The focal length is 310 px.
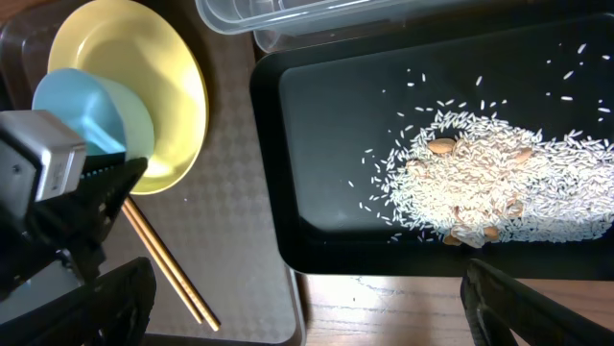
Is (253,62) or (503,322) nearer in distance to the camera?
(503,322)

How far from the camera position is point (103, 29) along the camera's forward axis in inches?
11.85

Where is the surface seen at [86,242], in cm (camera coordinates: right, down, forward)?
(-15.9, 5.2, 22.5)

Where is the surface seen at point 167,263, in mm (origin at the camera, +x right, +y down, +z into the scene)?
(-160, 108, 362)

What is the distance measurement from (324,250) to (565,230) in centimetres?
19.8

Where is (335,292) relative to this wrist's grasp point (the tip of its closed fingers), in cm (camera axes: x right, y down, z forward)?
(3.2, 9.0, 22.6)

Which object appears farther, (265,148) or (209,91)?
(209,91)

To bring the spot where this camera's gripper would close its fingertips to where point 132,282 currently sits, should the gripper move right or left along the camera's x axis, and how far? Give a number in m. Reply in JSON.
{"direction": "left", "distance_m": 0.047}

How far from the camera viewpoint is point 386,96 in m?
0.255

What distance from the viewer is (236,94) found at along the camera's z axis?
28.8 centimetres

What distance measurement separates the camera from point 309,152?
0.938 ft

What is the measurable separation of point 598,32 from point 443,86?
99 mm

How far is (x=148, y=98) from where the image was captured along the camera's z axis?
31.2 cm

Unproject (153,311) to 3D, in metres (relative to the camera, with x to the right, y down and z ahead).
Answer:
(-0.191, 0.178, 0.393)

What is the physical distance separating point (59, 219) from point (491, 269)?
0.826ft

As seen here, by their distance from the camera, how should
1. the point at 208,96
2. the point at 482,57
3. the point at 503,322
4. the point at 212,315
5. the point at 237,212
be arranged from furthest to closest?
the point at 212,315, the point at 237,212, the point at 208,96, the point at 482,57, the point at 503,322

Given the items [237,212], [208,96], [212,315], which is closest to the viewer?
[208,96]

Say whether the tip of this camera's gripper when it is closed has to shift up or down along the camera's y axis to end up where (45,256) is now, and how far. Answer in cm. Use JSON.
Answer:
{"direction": "down", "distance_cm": 2.4}

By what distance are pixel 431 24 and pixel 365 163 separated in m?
0.119

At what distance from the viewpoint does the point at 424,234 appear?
276mm

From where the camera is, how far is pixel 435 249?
27.4 centimetres

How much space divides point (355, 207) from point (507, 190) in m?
0.123

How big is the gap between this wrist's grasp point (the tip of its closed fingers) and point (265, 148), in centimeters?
19.0

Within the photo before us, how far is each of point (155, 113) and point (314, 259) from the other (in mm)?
214

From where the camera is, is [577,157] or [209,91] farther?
[209,91]

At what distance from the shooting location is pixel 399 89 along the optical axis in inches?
9.87

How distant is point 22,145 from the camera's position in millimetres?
173
